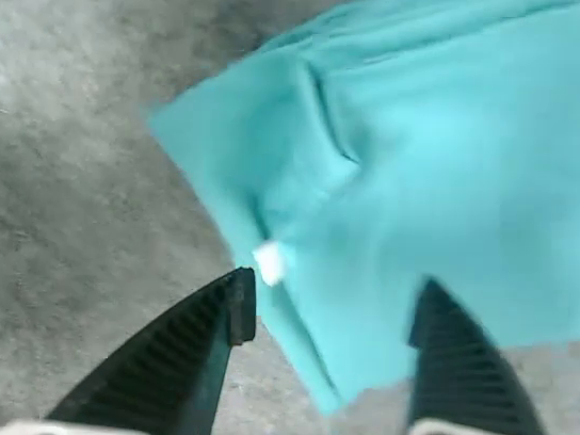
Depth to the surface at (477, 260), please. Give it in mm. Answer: approximately 221 millimeters
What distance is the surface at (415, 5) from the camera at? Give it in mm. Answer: approximately 173 millimeters
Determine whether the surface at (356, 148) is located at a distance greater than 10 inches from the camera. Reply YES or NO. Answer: NO
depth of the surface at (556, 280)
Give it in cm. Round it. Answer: approximately 23 centimeters
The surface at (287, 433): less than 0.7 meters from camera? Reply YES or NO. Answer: YES
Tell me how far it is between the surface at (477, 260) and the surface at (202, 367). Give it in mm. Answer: approximately 160 millimeters
